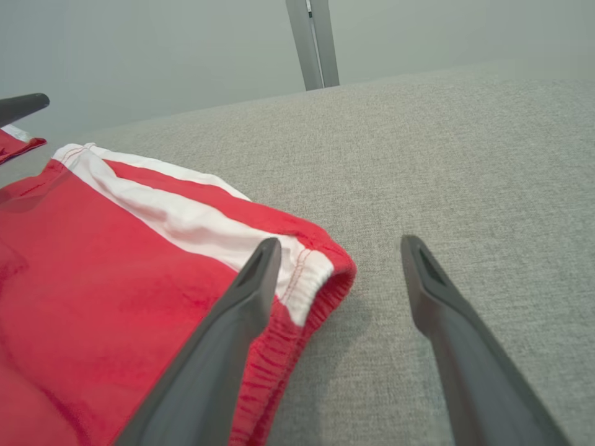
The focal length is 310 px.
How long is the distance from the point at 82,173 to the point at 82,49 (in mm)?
532

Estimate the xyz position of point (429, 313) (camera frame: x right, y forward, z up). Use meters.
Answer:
(0.035, 0.077, -0.024)

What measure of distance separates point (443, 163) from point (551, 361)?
0.423 feet

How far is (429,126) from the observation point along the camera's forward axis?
0.758ft

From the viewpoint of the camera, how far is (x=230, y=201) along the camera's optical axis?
195 mm

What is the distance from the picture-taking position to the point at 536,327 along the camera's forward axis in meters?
0.116

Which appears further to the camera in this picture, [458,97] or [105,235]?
[458,97]

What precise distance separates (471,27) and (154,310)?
693mm

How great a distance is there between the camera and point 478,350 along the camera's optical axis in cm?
6.1

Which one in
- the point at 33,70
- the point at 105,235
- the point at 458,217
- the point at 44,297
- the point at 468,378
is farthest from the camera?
the point at 33,70

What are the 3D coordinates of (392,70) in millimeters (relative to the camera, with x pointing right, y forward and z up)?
(197, 609, 315)

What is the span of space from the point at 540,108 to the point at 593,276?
0.535ft

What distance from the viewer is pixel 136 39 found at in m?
0.616

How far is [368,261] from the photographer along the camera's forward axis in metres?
0.155

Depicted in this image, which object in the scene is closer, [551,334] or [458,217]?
[551,334]

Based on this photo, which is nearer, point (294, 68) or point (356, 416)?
point (356, 416)

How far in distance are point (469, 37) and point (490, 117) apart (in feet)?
1.530

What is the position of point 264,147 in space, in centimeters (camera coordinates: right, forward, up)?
(-2.6, 25.8, 6.3)

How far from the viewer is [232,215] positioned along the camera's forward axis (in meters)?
0.177

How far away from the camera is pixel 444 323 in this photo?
70mm

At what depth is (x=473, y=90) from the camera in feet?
0.866

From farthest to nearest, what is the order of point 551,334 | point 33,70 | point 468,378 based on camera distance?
point 33,70 → point 551,334 → point 468,378

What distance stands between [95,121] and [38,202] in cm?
58.3
